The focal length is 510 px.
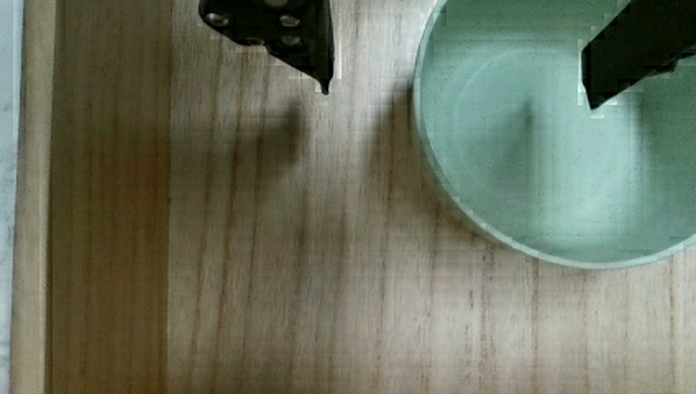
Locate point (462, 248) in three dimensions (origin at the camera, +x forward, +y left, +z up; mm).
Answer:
(212, -45, -24)

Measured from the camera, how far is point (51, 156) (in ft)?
0.426

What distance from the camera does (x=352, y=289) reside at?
0.689 ft

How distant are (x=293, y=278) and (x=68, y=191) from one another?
0.096m

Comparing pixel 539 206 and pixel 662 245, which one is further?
pixel 539 206

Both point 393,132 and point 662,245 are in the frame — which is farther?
point 393,132

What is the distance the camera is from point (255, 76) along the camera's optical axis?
21.6cm

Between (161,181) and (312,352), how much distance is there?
0.301 feet

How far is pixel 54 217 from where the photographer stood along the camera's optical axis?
131 millimetres

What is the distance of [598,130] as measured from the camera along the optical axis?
0.215 metres

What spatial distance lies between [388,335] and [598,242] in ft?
0.298

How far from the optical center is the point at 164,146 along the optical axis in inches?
8.10

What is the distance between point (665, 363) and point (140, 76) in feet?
0.769

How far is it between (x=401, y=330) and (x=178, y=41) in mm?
154

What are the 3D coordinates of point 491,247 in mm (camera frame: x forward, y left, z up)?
(213, -57, -23)

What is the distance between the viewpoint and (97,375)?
151 mm

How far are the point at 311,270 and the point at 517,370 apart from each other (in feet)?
0.308

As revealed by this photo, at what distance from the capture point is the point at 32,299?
0.126 metres

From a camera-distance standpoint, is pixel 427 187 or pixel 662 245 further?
pixel 427 187

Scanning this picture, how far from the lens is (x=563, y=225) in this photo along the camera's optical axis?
0.695 feet

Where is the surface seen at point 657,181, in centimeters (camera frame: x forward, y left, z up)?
(20.0, -11.9, 0.4)
